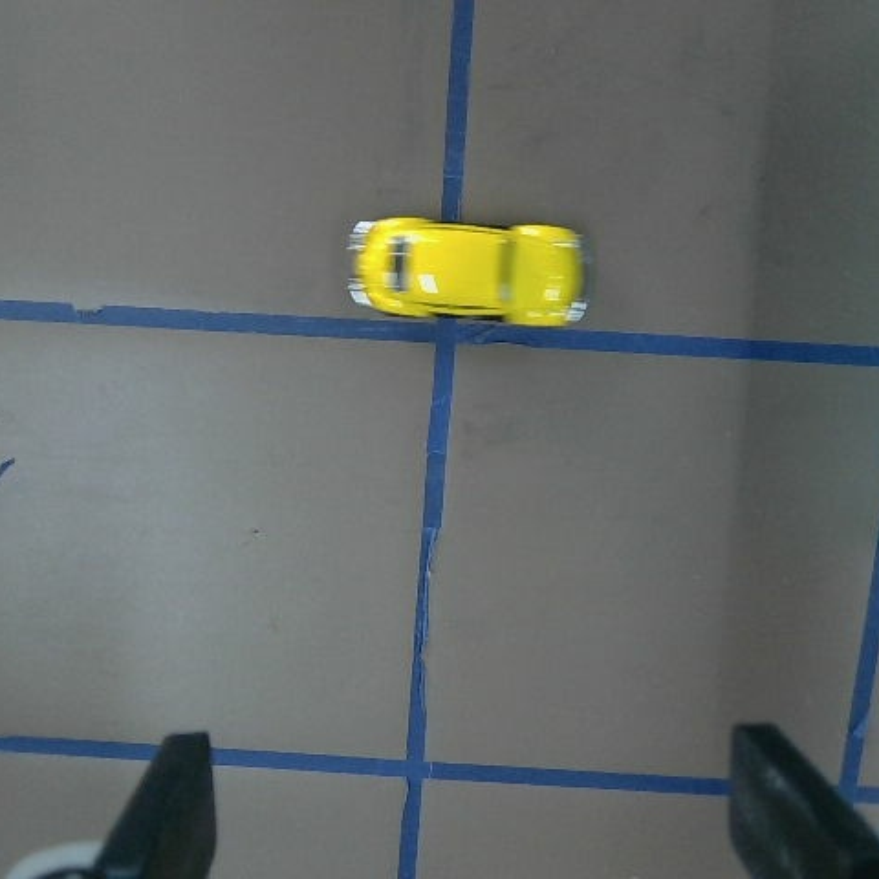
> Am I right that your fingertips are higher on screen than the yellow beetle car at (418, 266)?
No.
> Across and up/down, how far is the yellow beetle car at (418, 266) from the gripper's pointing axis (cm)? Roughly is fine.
Move the gripper 1 cm to the left and 12 cm up.
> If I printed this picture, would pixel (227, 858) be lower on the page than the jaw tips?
Yes.
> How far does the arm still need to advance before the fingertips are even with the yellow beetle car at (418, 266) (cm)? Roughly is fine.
Roughly 25 cm ahead of the tips.
